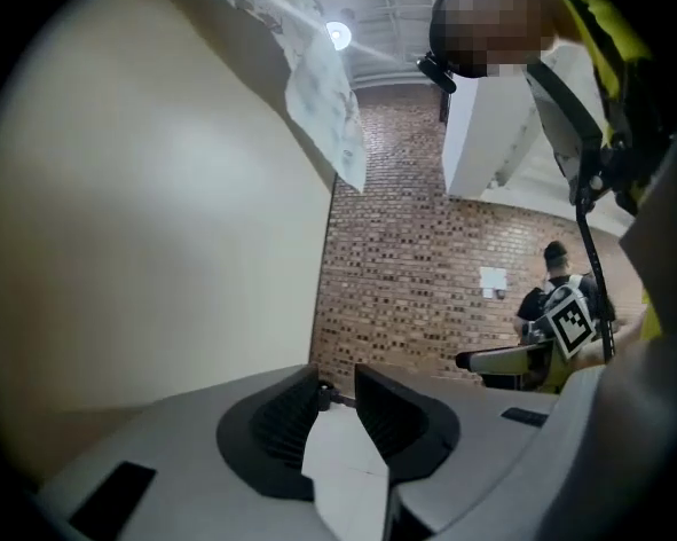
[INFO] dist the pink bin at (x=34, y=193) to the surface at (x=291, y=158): no pink bin visible
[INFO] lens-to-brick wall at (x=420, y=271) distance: 5.3 feet
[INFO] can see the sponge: no
